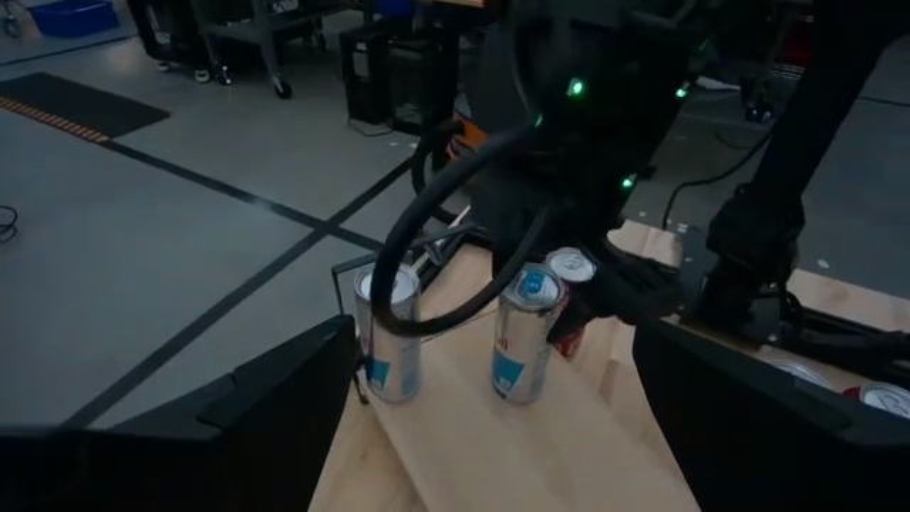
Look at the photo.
1. Would a coin placed midway between the red can seen at [886, 397] and the silver can seen at [532, 296] be on the left of the silver can seen at [532, 296] in the photo? Format: JSON
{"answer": "no"}
2. Knock the silver can seen at [532, 296] into the red can seen at [886, 397]: which way does the red can seen at [886, 397] go on camera, right or left? Format: JSON
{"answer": "right"}
